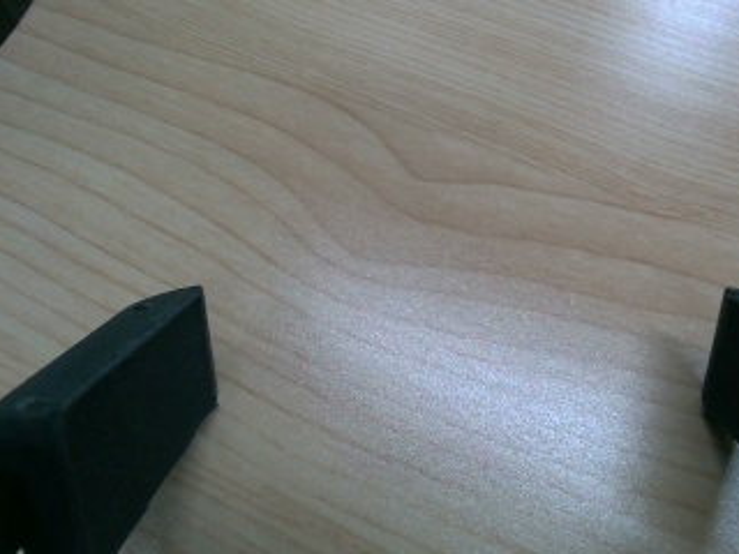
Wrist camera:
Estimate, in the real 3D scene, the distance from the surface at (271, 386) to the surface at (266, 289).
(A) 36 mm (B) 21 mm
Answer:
(B) 21 mm
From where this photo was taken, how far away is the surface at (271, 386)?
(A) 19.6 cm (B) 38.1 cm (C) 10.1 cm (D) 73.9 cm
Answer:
(C) 10.1 cm
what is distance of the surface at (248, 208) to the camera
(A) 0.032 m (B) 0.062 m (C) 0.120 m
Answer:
(C) 0.120 m
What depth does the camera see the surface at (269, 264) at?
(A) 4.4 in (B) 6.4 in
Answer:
(A) 4.4 in
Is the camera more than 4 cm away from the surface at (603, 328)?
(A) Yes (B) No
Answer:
(A) Yes
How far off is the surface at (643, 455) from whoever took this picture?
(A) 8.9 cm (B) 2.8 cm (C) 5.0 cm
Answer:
(A) 8.9 cm
